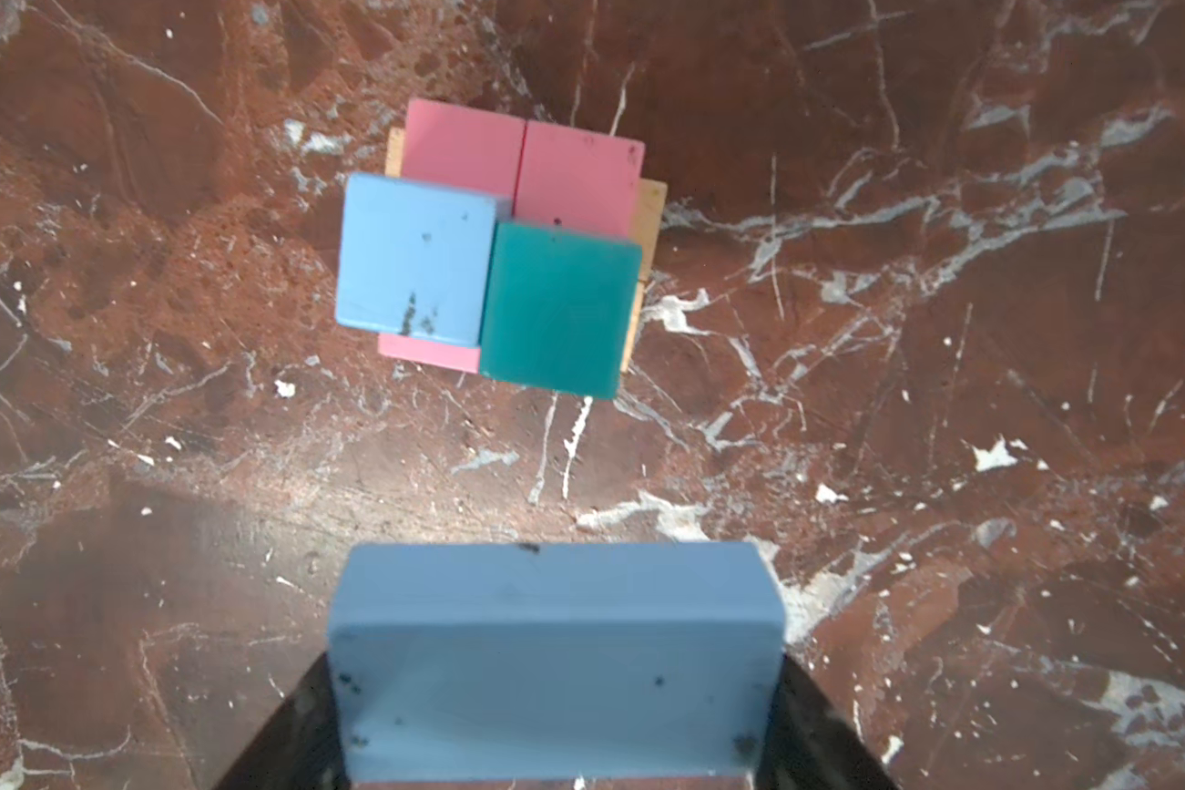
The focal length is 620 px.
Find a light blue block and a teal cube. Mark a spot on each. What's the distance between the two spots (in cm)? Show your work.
Light blue block: at (416, 261), depth: about 12.3 cm
Teal cube: at (557, 307), depth: about 12.3 cm
Difference in the image plane: about 2.9 cm
Depth difference = 12.3 - 12.3 = 0.0 cm
Distance = sqrt(difference in the image plane^2 + depth difference^2) = sqrt(2.9^2 + 0.0^2) = 2.9 cm
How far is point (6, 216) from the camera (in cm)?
18.8
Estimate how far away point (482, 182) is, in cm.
14.9
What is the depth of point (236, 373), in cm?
19.4
